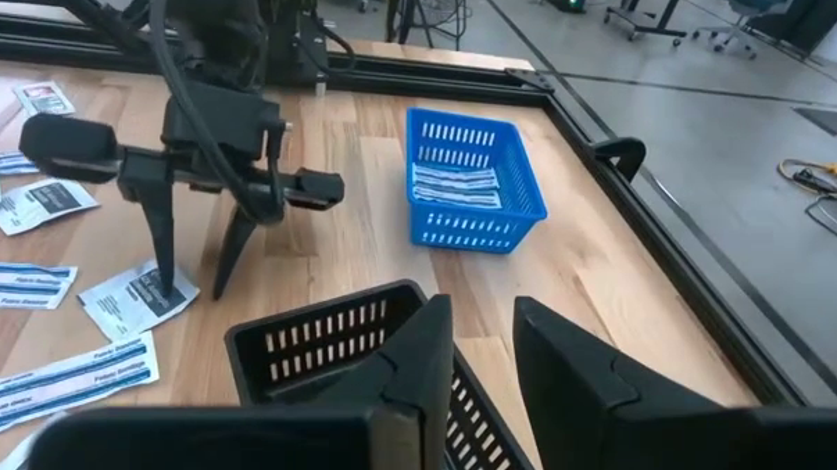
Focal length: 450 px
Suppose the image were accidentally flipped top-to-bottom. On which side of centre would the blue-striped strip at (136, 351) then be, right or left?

Left.

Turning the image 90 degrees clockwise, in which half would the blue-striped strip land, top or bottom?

Top.

